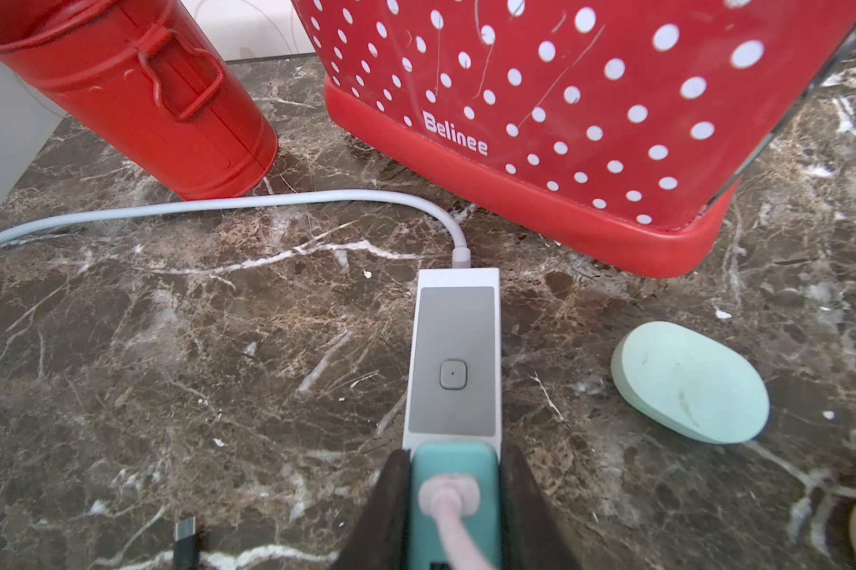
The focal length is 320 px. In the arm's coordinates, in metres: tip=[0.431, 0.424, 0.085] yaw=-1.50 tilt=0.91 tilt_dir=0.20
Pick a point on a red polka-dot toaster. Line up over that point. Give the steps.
Red polka-dot toaster: at (595, 115)
Spot straight below the gripper: (457, 465)
Gap right in the picture ~ 0.056 m
Gap up in the picture ~ 0.112 m
Picture right, in the arm's axes = (cos(yaw), sin(yaw)) = (cos(-1.50), sin(-1.50)) = (0.071, -0.997)
Picture up, in the arm's axes = (-sin(yaw), cos(yaw)) = (0.997, 0.071)
Move = gap right * picture right + gap up * picture up = 0.056 * (0.071, -0.997) + 0.112 * (0.997, 0.071) = (0.116, -0.048) m
Goal = tip + move = (0.431, 0.424) + (0.116, -0.048) = (0.547, 0.376) m
Length of the move = sqrt(0.116**2 + (-0.048)**2) = 0.126 m
Lined up before moving (within 0.02 m)? 0.126 >= 0.02, so no
